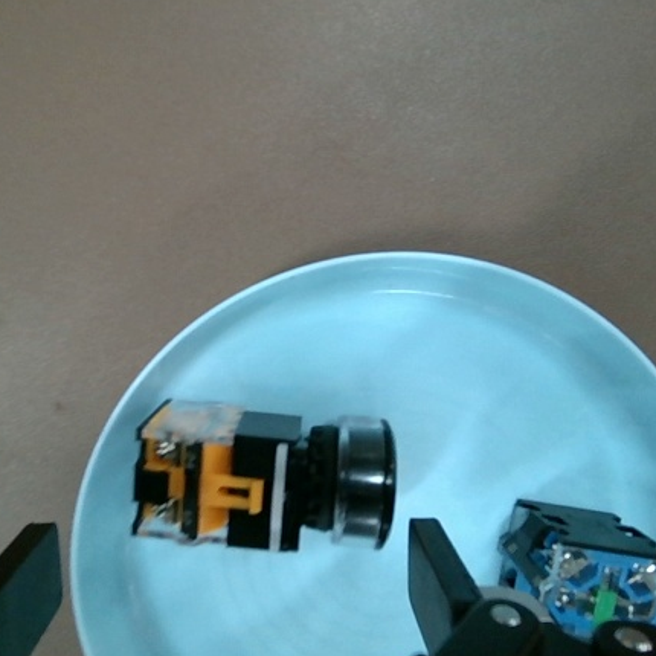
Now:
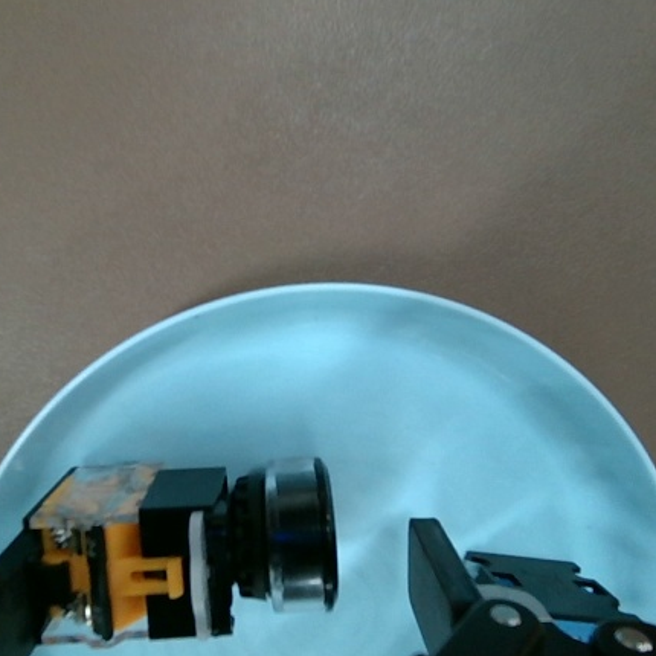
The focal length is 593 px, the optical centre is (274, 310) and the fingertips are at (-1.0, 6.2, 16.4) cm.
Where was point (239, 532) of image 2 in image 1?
[312, 468]
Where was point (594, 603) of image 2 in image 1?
[633, 543]
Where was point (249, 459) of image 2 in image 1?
[323, 412]
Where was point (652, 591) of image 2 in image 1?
out of view
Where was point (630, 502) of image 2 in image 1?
out of view
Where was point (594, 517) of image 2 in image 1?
[635, 472]
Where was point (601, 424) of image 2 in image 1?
[646, 386]
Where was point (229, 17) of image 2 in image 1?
[321, 20]
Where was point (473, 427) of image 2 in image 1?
[527, 388]
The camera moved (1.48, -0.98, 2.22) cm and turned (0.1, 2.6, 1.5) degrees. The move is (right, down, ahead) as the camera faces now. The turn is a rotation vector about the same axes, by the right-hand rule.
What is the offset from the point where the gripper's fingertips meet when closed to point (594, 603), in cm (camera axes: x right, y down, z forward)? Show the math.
In image 1: (633, 543)
Lens distortion: small
With the camera's turn undone = (633, 543) rotated by (-0.1, -2.6, -1.5) degrees = (603, 529)
Parallax in y = 529 - 603 = -74 px
Pixels from centre = 529 - 310 = 219 px
Depth = (focal length * move down - pixels from centre * move ahead) / parallax = (593 * (-0.98) - 219 * 2.22) / (-74) = (-581.14 - 486.18) / (-74) = -1067.32 / (-74) = 14.4 cm
Right of the camera ≈ 7.8 cm
Down from the camera ≈ 7.2 cm
Offset = (right, down, depth) - fingertips = (7.8, 7.2, 14.4) - (-1.0, 6.2, 16.4) = (8.8, 1.0, -2.0) cm
Would closing now pinch that exact spot? no
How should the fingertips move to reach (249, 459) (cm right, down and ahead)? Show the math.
In image 1: (323, 412)
Lens distortion: small
With the camera's turn undone = (323, 412) rotated by (-0.1, -2.6, -1.5) degrees = (299, 412)
Parallax in x = 299 - 249 = 50 px
Pixels from centre = 299 - 274 = 25 px
Depth = (focal length * move right - pixels from centre * move ahead) / parallax = (593 * 1.48 - 25 * 2.22) / 50 = (877.64 - 55.5) / 50 = 822.14 / 50 = 16.4 cm
Right of the camera = (x - centre x) * depth / focal length = (249 - 274) * 16.4 / 593 = -0.7 cm
Down from the camera = (y - centre y) * depth / focal length = (459 - 310) * 16.4 / 593 = 4.1 cm
Offset = (right, down, depth) - fingertips = (-0.7, 4.1, 16.4) - (-1.0, 6.2, 16.4) = (0.3, -2.1, 0.0) cm
Would closing now pinch that exact spot? no
